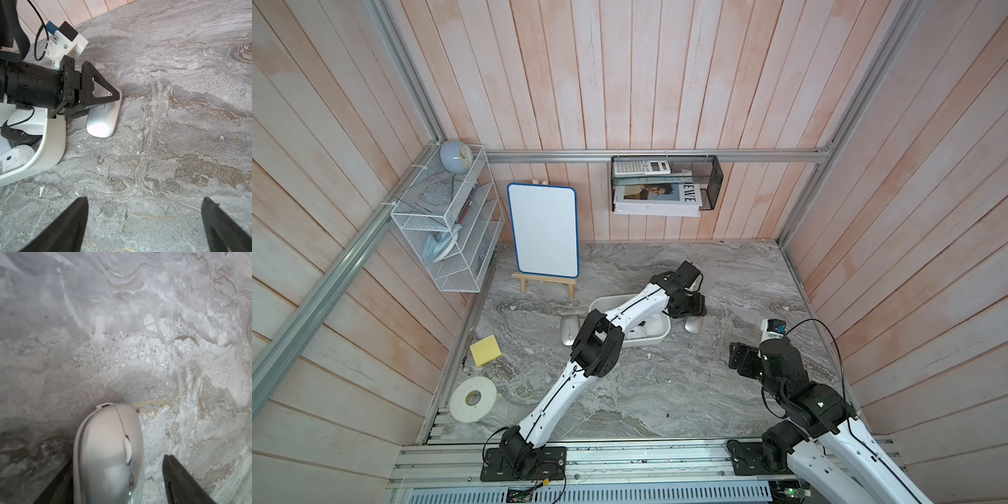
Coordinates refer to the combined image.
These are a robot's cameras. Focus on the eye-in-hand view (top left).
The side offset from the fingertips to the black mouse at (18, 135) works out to 11.0 in left.
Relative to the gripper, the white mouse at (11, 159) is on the left.
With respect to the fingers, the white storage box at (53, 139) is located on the left.
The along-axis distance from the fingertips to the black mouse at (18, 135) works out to 7.9 in.
